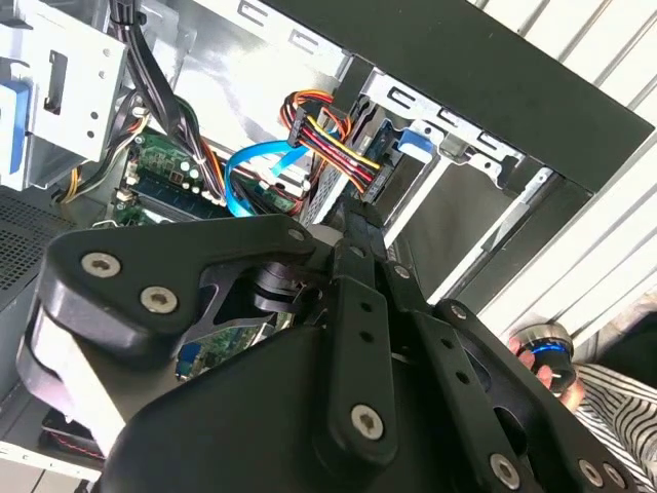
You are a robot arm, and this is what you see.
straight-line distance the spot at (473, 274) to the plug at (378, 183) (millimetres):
72
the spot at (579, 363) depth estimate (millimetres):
737
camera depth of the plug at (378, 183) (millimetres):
212
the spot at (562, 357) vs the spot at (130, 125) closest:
spot at (130, 125)
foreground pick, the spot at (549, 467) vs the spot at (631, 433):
spot at (549, 467)
